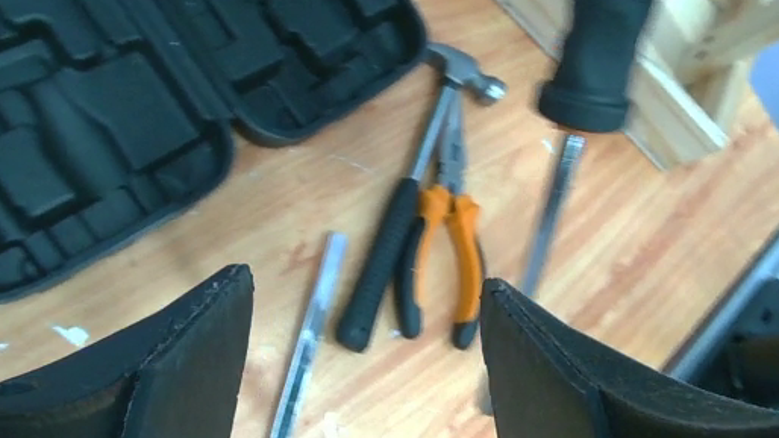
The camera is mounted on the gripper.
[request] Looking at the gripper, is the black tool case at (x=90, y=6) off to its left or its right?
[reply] Left
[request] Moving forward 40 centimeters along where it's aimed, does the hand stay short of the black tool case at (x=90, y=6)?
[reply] No
